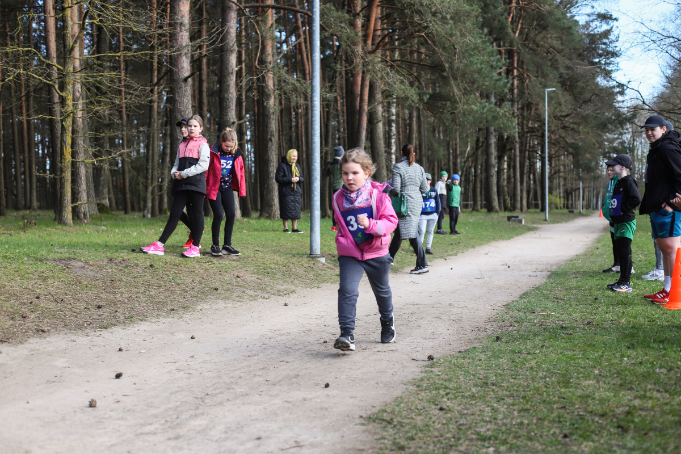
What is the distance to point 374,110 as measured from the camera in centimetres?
2131

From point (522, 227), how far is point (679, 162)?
19.0 metres

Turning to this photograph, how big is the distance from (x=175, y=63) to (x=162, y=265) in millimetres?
8226

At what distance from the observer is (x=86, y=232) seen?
42.9ft

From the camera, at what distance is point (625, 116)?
25672 mm

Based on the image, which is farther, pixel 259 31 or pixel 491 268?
pixel 259 31

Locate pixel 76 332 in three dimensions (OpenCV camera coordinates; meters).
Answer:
(-2.62, 1.05, 5.39)

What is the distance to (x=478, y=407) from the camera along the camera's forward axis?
3338 mm

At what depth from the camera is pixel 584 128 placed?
36.1 meters

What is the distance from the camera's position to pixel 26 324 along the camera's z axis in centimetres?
531

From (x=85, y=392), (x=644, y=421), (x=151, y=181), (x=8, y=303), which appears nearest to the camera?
(x=644, y=421)

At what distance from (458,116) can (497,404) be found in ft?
62.6

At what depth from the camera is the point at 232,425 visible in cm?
321

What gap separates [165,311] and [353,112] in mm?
15253

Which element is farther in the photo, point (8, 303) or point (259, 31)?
point (259, 31)

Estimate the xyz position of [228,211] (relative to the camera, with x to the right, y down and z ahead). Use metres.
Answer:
(-1.93, -0.27, 9.39)

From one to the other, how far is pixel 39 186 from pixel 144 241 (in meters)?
39.8

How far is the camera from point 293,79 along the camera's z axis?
17312 millimetres

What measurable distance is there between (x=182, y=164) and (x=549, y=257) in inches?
345

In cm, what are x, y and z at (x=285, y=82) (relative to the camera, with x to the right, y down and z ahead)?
(-178, -466, 1745)

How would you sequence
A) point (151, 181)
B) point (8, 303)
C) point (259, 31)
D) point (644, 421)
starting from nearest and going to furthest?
point (644, 421)
point (8, 303)
point (259, 31)
point (151, 181)

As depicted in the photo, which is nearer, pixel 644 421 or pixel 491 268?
pixel 644 421

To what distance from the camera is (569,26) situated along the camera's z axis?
29.9 m
